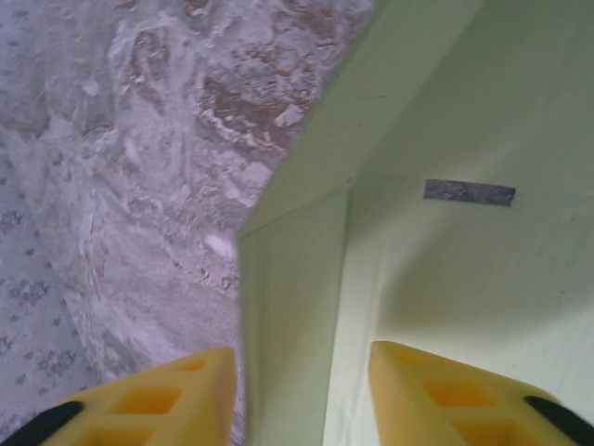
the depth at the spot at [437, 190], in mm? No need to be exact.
Maybe 121 millimeters.
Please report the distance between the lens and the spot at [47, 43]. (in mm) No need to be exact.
It's 317 millimeters away.
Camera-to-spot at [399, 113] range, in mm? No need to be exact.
Around 121 millimeters.
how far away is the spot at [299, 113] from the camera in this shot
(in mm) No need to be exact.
The camera is 158 millimeters from the spot at [299, 113].
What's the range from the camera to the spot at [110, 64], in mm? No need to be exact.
The spot at [110, 64] sits about 253 millimeters away.
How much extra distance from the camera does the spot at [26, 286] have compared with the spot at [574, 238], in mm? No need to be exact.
That's about 441 millimeters.
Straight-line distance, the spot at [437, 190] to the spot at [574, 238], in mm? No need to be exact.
Roughly 40 millimeters.
